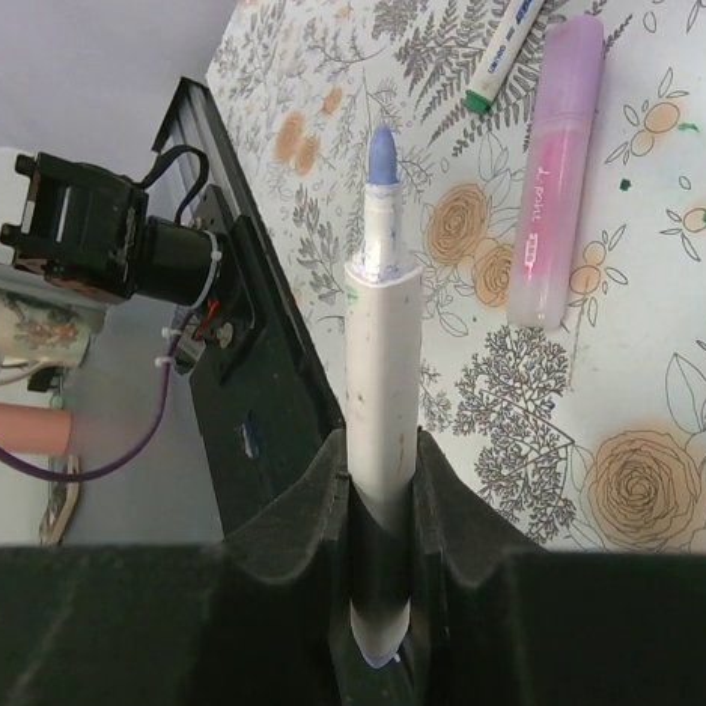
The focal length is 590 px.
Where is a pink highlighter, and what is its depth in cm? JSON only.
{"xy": [568, 86], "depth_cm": 21.7}
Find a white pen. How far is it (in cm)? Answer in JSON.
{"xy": [384, 297], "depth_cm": 8.9}
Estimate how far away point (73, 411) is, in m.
0.809
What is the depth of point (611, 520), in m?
0.192
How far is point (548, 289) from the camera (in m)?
0.215
